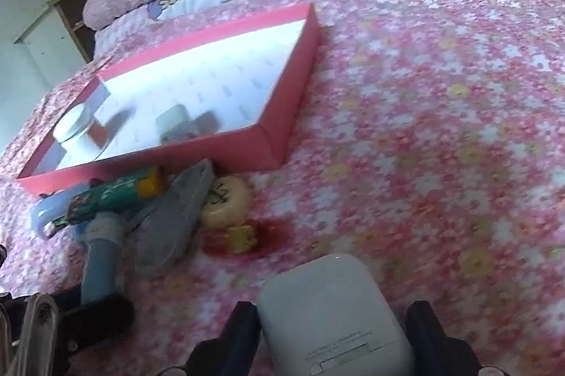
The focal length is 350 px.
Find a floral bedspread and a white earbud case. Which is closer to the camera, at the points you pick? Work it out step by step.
Floral bedspread: pixel (504, 179), depth ≈ 15.1 cm
White earbud case: pixel (334, 332), depth ≈ 10.2 cm
Depths: 10.2 < 15.1
Closer: white earbud case
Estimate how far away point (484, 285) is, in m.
0.125
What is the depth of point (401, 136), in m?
0.182
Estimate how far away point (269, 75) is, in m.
0.252
